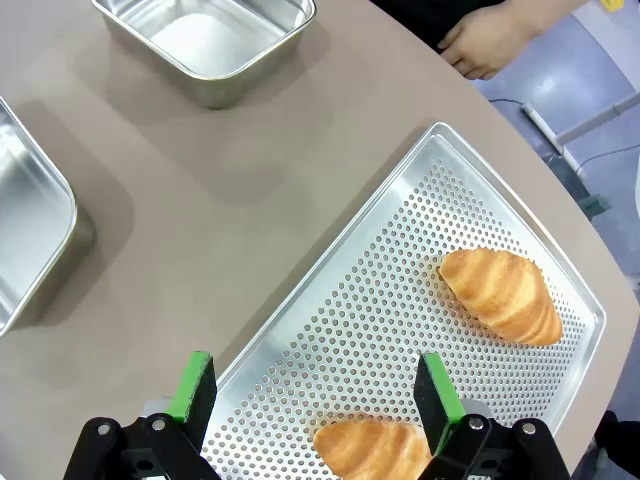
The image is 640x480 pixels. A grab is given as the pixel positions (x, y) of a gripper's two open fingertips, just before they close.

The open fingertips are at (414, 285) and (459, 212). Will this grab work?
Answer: No

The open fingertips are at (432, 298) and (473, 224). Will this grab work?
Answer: No

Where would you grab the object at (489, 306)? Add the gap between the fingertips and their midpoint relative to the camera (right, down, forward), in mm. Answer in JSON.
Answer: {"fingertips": [[512, 250], [512, 351]], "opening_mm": 87, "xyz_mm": [166, 46, 278]}

